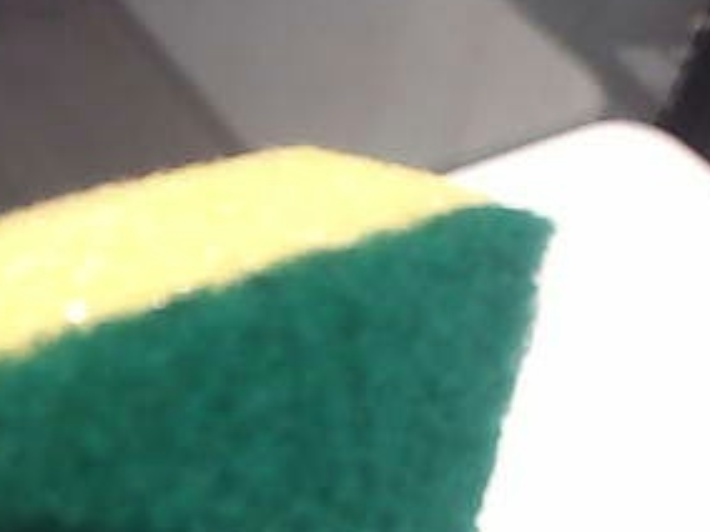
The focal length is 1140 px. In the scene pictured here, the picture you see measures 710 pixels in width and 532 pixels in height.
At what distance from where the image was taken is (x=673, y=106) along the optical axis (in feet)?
3.058

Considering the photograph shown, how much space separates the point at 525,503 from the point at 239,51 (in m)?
0.277

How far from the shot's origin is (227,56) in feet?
1.929

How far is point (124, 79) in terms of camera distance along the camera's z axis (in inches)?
21.89

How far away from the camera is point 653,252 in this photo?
2.480 feet

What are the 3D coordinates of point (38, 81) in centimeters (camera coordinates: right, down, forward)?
(-14.6, -8.5, 52.5)

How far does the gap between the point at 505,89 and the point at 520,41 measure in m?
0.036

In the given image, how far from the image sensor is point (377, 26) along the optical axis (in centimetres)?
64.5

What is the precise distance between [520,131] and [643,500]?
0.300 meters

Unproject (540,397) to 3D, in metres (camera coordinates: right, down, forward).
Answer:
(0.104, 0.075, 0.648)

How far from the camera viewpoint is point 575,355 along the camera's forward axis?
678 mm

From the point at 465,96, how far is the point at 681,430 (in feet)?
0.812

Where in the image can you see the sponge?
[174, 525]

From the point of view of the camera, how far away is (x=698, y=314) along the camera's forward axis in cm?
72.0

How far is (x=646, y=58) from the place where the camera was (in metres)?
0.854
